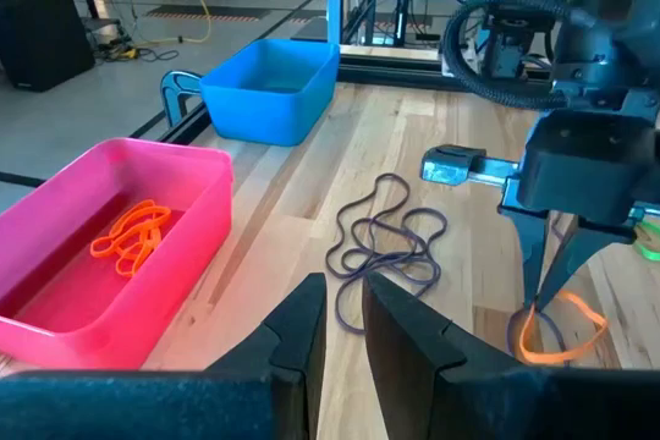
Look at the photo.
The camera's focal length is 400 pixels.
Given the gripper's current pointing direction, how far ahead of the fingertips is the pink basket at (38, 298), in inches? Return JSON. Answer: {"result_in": 6.2}
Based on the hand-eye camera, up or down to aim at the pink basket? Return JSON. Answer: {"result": "down"}
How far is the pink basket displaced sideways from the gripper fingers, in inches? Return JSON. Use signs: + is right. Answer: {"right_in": -8.4}
